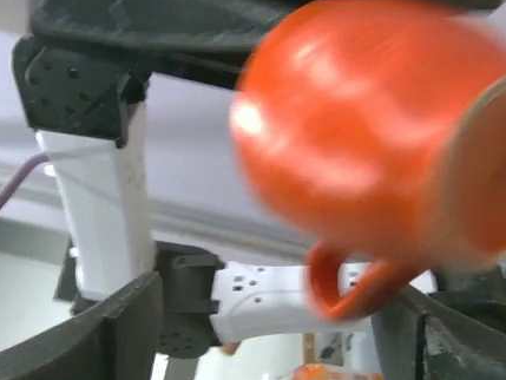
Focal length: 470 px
How far across, left or right, is the orange mug from the jaws? Answer in millimeters. Roughly is fine. Just the number. Positive means right.
+23

What's the camera's distance to the orange mug? Answer in millimeters. Roughly is fine. Just the number.
82

